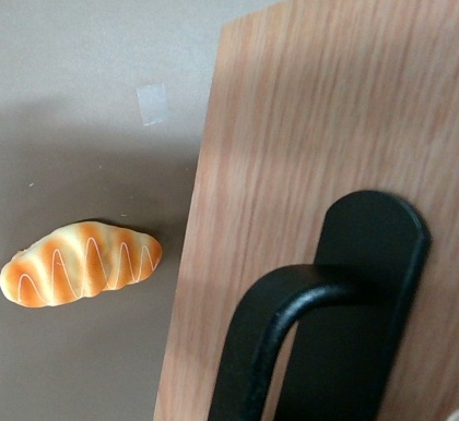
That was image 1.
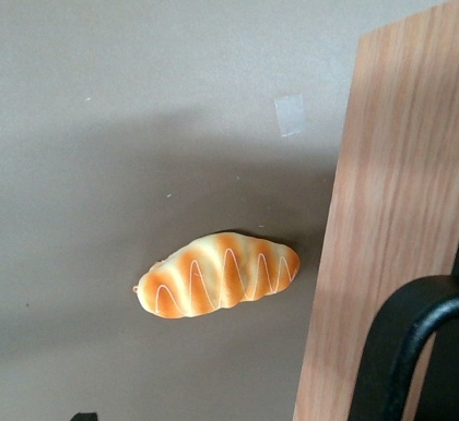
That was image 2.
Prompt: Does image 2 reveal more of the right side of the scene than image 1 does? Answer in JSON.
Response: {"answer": "no"}

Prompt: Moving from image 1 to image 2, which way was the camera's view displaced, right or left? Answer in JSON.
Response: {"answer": "left"}

